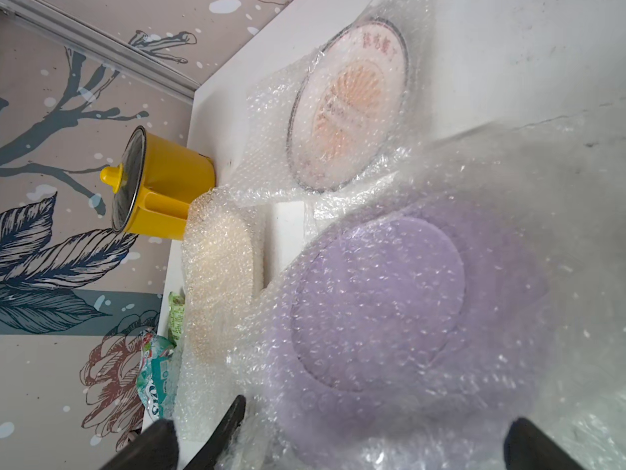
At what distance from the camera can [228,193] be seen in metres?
0.47

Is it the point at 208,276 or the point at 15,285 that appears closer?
the point at 208,276

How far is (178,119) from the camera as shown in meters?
0.85

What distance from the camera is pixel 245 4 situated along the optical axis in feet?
1.99

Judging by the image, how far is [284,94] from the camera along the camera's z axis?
1.431 feet

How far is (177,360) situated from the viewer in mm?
520

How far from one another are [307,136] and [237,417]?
29.0cm

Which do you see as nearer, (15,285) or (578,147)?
(578,147)

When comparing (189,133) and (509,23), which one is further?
(189,133)

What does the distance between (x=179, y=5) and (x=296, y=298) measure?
2.053 feet

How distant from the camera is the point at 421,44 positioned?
0.31 meters

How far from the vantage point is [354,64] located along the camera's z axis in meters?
0.37

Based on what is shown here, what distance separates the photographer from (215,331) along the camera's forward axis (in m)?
0.45

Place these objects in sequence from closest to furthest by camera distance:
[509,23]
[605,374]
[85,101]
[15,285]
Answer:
[605,374] < [509,23] < [15,285] < [85,101]

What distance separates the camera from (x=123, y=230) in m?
0.57

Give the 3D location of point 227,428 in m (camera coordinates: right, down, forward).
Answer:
(-0.055, 0.120, 0.224)

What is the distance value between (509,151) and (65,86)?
817 mm

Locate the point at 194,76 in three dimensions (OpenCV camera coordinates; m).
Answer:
(-0.271, -0.342, 0.817)

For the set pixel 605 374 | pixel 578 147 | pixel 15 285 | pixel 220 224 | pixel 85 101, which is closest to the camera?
pixel 605 374

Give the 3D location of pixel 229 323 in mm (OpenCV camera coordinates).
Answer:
(-103, 105, 431)

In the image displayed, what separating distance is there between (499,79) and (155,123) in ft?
2.51

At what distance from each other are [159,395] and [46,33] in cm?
66.6

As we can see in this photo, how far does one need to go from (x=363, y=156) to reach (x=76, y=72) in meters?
0.70
